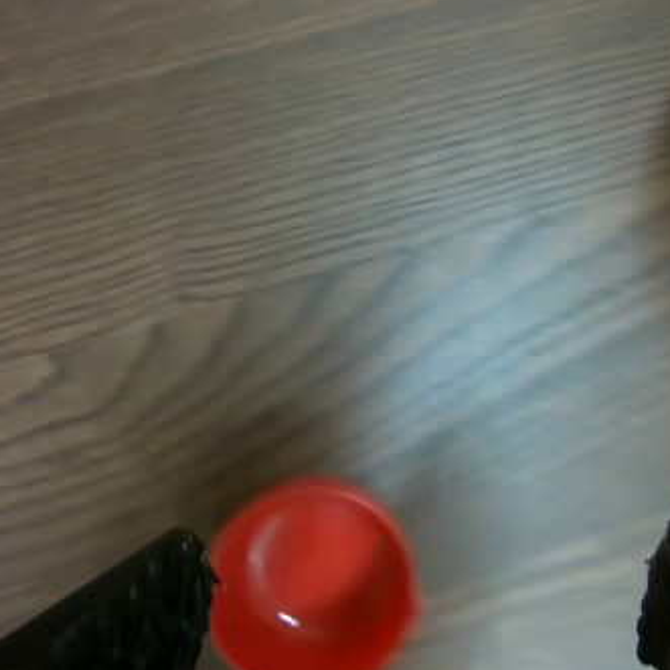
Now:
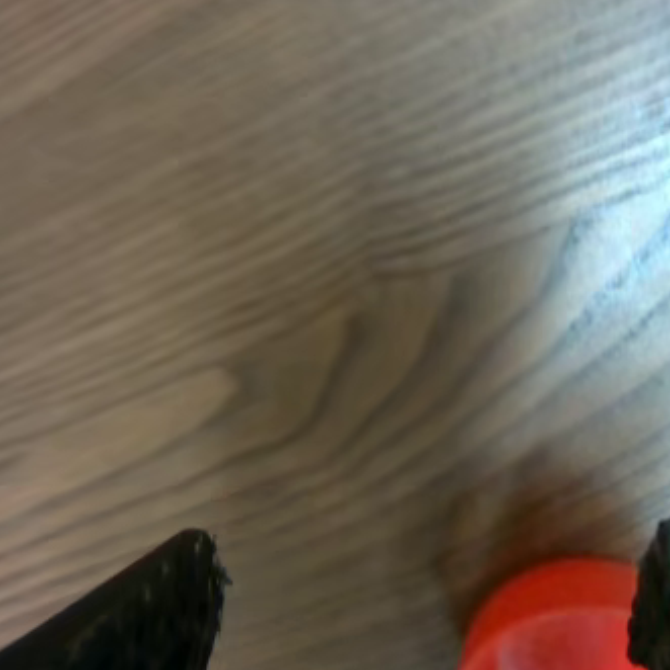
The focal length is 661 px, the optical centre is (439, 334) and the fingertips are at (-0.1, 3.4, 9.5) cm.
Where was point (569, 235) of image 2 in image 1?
[321, 284]
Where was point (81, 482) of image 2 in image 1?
out of view
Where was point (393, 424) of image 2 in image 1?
[178, 406]
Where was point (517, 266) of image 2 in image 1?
[281, 301]
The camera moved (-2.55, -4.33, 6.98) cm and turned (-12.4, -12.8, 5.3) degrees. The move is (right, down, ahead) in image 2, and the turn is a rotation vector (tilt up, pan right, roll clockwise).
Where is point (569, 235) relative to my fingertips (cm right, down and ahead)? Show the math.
Match in image 1: (321, 284)
Lens distortion: small
Corrected for the turn = (321, 284) rotated by (12.4, 12.8, -5.3) degrees = (458, 142)
Shift in x = 458 - 569 = -111 px
Pixels from centre = 458 - 439 = 19 px
Depth = (focal length * move right - pixels from centre * move ahead) / shift = (661 * (-2.55) - 19 * 6.98) / (-111) = (-1685.55 - 132.62) / (-111) = -1818.17 / (-111) = 16.4 cm
Right of the camera = (x - centre x) * depth / focal length = (569 - 439) * 16.4 / 661 = 3.2 cm
Down from the camera = (y - centre y) * depth / focal length = (235 - 334) * 16.4 / 661 = -2.5 cm
From the fingertips = (right, down, depth) - fingertips = (3.2, -2.5, 16.4) - (-0.1, 3.4, 9.5) = (3.3, -5.9, 6.9) cm
Is that point where the fingertips would close? no
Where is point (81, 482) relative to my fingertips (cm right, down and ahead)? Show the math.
Match in image 1: out of view, so can't triangulate
Depth ~ 18.7 cm
Right of the camera = (x - centre x) * depth / focal length = (81 - 439) * 18.7 / 661 = -10.1 cm
Down from the camera = (y - centre y) * depth / focal length = (482 - 334) * 18.7 / 661 = 4.2 cm
From the fingertips = (right, down, depth) - fingertips = (-10.1, 4.2, 18.7) - (-0.1, 3.4, 9.5) = (-10.0, 0.8, 9.2) cm
Is that point where the fingertips would close? no
